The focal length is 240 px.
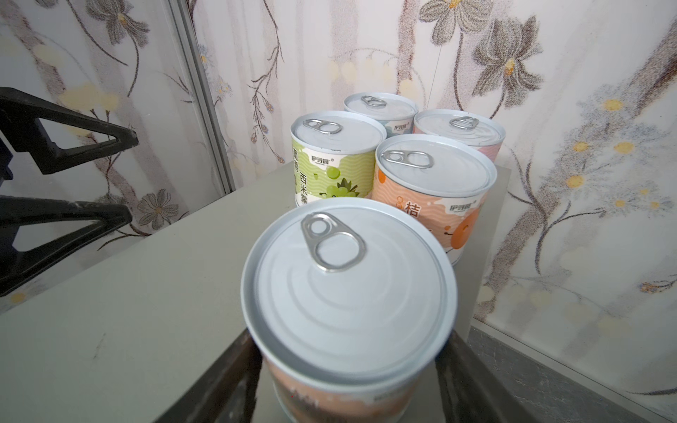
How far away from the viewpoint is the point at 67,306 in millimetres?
133

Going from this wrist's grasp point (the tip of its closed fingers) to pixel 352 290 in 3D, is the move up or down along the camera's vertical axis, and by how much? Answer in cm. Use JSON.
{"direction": "up", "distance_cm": 2.3}

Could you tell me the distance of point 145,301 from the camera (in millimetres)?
138

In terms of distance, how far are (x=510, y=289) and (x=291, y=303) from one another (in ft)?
1.762

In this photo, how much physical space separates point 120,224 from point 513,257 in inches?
21.67

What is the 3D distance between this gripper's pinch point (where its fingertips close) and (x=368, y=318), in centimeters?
2.8

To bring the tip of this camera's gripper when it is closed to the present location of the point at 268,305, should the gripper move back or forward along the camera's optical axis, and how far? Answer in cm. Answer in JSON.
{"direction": "back", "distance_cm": 1.8}

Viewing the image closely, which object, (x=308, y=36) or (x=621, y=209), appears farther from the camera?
(x=308, y=36)

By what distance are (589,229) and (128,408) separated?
1.747 feet

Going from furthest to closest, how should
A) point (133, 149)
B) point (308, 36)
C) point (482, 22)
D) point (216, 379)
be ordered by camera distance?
point (133, 149), point (308, 36), point (482, 22), point (216, 379)

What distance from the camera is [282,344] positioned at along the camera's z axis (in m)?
0.067

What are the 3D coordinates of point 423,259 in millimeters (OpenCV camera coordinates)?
(29, 20, 90)

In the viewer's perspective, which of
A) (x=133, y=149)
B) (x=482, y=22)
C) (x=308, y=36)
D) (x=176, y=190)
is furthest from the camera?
(x=176, y=190)

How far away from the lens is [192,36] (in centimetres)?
58.5

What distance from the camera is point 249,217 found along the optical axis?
0.643 ft

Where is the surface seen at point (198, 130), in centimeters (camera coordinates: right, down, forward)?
(-43.7, -19.9, 69.9)

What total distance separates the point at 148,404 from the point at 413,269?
0.414 ft

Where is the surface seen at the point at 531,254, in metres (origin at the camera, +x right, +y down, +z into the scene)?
(0.326, 0.086, 0.425)

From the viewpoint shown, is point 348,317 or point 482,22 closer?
point 348,317

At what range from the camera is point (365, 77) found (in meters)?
0.435

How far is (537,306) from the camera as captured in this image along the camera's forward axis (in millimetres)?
460

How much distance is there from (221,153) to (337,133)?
70.3cm

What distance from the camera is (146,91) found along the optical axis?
1.864 ft

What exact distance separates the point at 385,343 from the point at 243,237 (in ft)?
0.470

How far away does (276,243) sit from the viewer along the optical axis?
0.095 metres

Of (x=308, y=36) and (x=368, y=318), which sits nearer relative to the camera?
(x=368, y=318)

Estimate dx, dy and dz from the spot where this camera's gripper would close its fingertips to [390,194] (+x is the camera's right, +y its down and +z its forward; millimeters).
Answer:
(27, -55, 50)
